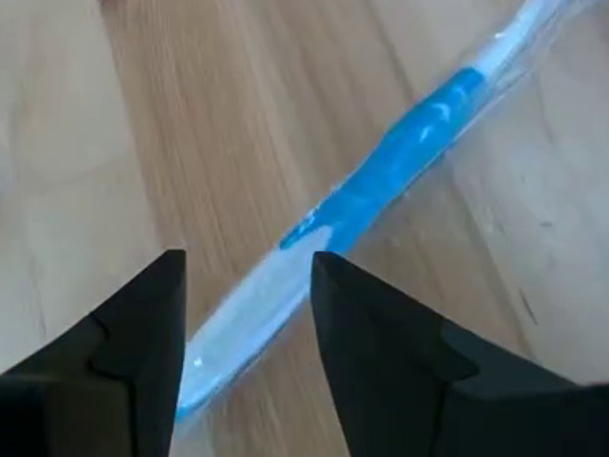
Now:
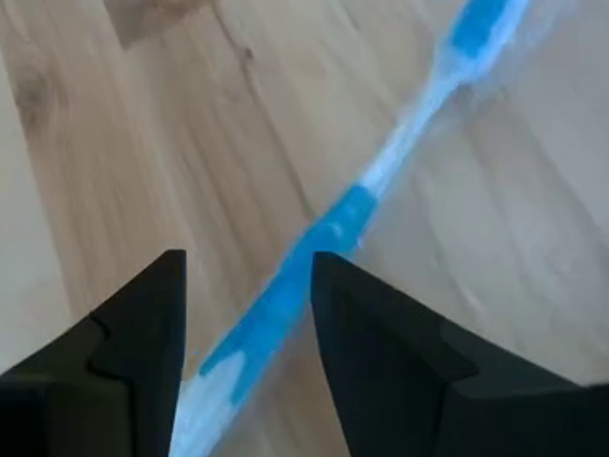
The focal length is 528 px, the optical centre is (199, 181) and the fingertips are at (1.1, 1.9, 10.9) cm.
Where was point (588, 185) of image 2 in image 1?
out of view
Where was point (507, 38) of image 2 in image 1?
out of view
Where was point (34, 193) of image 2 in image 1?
[109, 68]
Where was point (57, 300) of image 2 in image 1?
[130, 171]
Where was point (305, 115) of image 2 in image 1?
out of view
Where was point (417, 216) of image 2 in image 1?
[532, 97]
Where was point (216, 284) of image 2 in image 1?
[302, 161]
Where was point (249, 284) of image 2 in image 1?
[338, 161]
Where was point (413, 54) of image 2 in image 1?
out of view
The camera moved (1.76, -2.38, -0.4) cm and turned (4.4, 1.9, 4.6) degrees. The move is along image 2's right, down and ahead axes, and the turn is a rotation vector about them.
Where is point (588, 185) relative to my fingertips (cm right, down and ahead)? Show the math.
Match in image 1: out of view, so can't triangulate
Estimated depth ≈ 11.5 cm
Right of the camera = (x − centre x) × depth ÷ focal length = (588 − 199) × 11.5 ÷ 528 = 8.5 cm
Down from the camera = (y − centre y) × depth ÷ focal length = (185 − 181) × 11.5 ÷ 528 = 0.1 cm
From the fingertips = (right, down, depth) − fingertips = (8.5, 0.1, 11.5) − (1.1, 1.9, 10.9) = (7.4, -1.8, 0.6) cm
Between the fingers? no
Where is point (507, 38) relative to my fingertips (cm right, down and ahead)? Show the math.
Match in image 1: out of view, so can't triangulate
Estimated depth ≈ 12.8 cm
Right of the camera = (x − centre x) × depth ÷ focal length = (507 − 199) × 12.8 ÷ 528 = 7.5 cm
Down from the camera = (y − centre y) × depth ÷ focal length = (38 − 181) × 12.8 ÷ 528 = -3.5 cm
From the fingertips = (right, down, depth) − fingertips = (7.5, -3.5, 12.8) − (1.1, 1.9, 10.9) = (6.4, -5.4, 1.9) cm
Between the fingers? no
